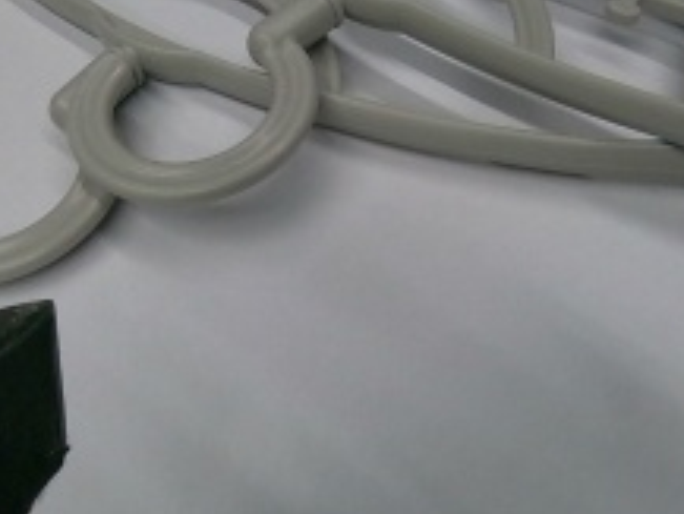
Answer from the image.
Question: The surface at [348, 55] closer than the surface at [149, 326]? (yes/no)
Answer: No.

Question: The surface at [263, 395] — depth? In inches, please.
Answer: 6 in.

Question: Work out how far the surface at [137, 181] is from the camera's viewpoint. In inches, please.
Answer: 7 in.

Question: Give the depth of the surface at [184, 329] relative to the camera. In inches, please.
Answer: 6 in.

